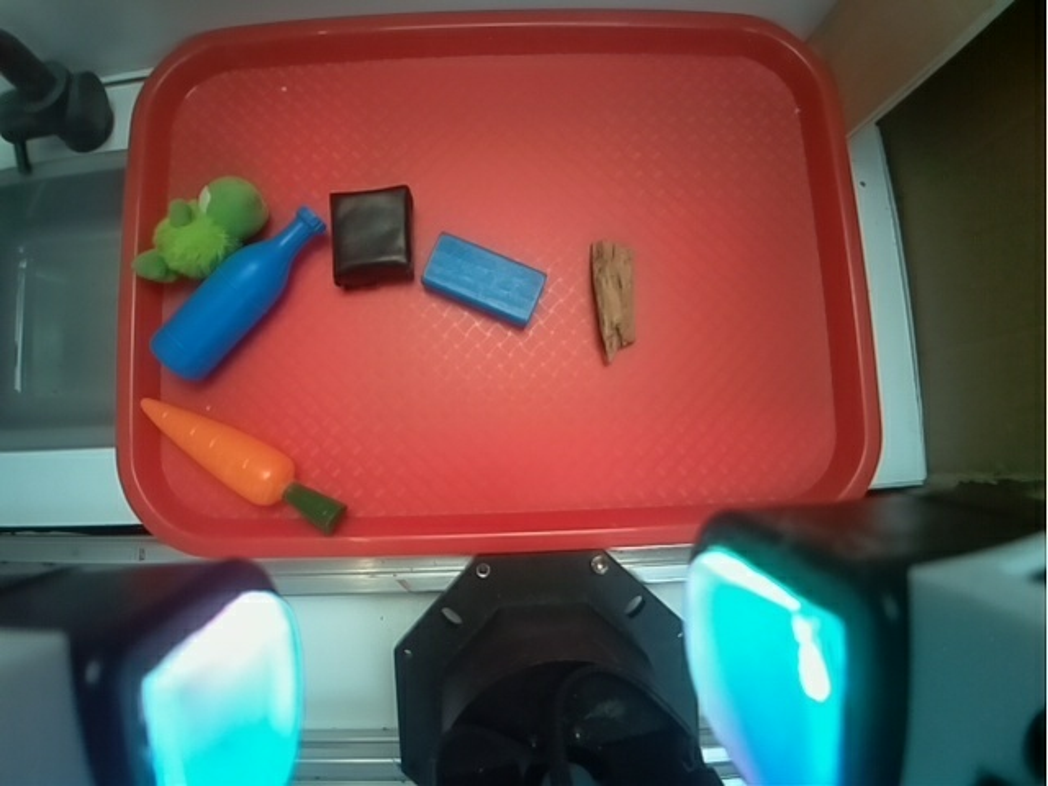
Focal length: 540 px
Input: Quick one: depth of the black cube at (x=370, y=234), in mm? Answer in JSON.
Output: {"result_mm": 278}
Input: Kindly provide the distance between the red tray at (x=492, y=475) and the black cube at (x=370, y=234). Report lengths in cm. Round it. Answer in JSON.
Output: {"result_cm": 14}
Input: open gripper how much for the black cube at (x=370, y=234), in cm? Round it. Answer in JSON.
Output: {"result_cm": 4}
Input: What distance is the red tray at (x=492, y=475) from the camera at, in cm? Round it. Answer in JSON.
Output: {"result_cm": 29}
